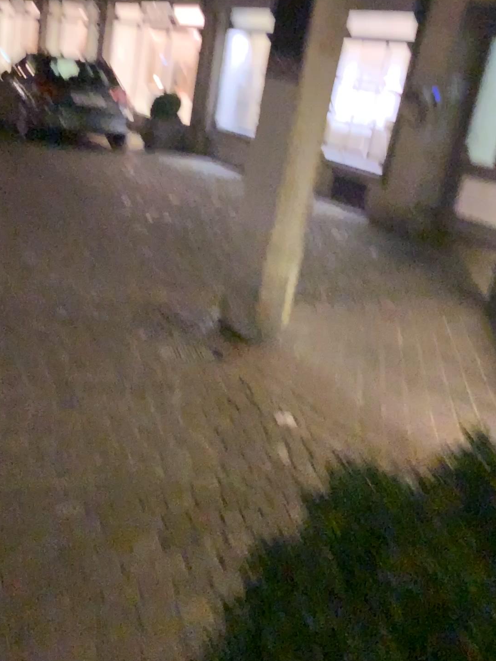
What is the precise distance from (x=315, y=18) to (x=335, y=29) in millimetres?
111

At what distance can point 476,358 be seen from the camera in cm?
432

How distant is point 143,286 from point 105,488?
239 cm

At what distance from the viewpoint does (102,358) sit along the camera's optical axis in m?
3.43

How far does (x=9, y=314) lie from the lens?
384cm

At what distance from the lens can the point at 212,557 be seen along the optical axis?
2146 mm

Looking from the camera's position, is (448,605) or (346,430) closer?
(448,605)

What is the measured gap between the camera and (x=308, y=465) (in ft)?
9.13

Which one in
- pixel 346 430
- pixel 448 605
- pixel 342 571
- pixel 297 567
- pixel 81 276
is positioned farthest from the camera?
pixel 81 276

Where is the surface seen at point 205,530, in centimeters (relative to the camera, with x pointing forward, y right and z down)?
(227, -13, 62)

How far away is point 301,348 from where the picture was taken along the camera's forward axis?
13.1 ft

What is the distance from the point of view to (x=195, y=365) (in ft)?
11.6

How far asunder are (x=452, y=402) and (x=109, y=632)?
2242 mm

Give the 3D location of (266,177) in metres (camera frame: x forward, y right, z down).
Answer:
(3.78, 0.10, -0.79)

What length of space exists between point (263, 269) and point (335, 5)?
1.33m

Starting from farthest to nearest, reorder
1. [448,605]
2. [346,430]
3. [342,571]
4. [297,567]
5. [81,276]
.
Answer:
1. [81,276]
2. [346,430]
3. [297,567]
4. [342,571]
5. [448,605]

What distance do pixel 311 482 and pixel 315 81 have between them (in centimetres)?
200

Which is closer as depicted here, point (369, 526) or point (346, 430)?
point (369, 526)

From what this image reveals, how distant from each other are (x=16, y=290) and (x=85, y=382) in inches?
53.2

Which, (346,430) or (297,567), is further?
(346,430)

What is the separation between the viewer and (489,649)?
1.97 feet

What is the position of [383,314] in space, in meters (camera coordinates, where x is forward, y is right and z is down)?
(4.88, 0.90, -0.11)

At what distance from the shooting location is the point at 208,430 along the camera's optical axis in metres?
2.91
